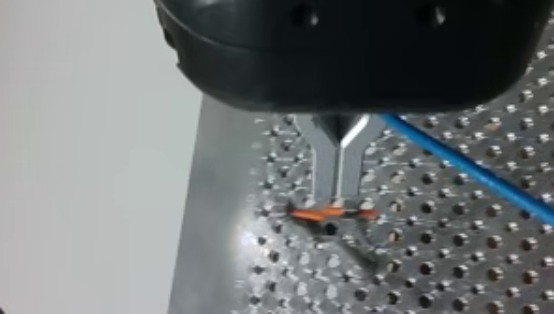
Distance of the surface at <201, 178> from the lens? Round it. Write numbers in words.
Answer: Forty-two centimetres.
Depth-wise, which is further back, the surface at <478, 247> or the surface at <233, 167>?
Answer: The surface at <233, 167>.
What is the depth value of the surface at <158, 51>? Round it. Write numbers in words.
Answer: Forty-nine centimetres.
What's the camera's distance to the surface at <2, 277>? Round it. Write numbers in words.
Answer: Fifty-two centimetres.
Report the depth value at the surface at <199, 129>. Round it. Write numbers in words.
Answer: Forty-four centimetres.
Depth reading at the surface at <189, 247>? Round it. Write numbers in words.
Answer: Forty-one centimetres.
